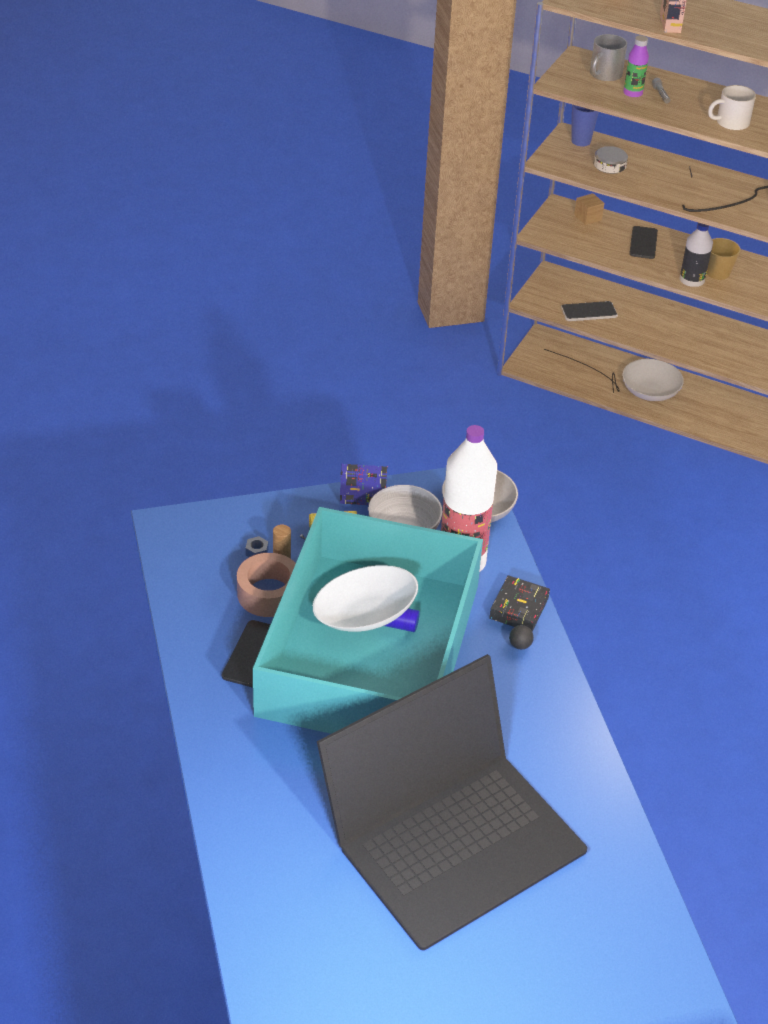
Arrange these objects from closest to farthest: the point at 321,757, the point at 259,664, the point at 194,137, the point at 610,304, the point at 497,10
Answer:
the point at 321,757, the point at 259,664, the point at 497,10, the point at 610,304, the point at 194,137

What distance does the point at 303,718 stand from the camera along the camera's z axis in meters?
2.68

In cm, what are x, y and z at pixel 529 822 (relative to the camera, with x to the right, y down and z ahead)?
(22.9, 48.9, 256.0)

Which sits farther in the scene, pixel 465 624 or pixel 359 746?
pixel 465 624

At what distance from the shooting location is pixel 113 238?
16.675 ft

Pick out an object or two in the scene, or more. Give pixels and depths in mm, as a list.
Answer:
- bowl [365,598]: 2875 mm

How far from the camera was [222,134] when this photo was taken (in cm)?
556.3

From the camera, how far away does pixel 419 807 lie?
101.35 inches

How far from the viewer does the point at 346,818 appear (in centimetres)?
250.0

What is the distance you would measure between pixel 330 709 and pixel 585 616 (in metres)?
1.45

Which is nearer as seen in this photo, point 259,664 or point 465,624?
point 259,664

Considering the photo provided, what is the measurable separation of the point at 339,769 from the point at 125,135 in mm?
3590

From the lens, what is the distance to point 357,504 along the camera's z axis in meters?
3.10

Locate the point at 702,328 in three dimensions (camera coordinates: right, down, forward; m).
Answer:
(0.874, -0.503, 4.460)

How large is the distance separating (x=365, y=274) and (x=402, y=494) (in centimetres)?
204.9

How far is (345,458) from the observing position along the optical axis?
436.8 centimetres

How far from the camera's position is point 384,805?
99.86 inches

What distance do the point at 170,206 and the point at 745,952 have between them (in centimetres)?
303.8
